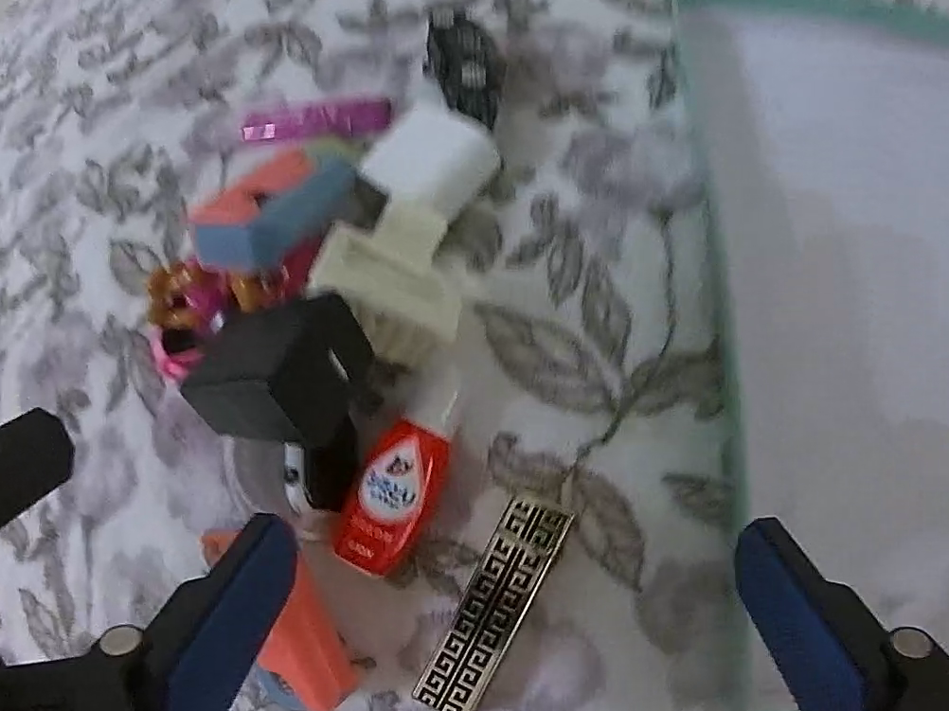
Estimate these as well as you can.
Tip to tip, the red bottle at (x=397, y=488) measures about 7.0 cm.
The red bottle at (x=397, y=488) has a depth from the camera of 18.0 cm.
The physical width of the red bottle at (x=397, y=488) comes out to 2.5 cm.
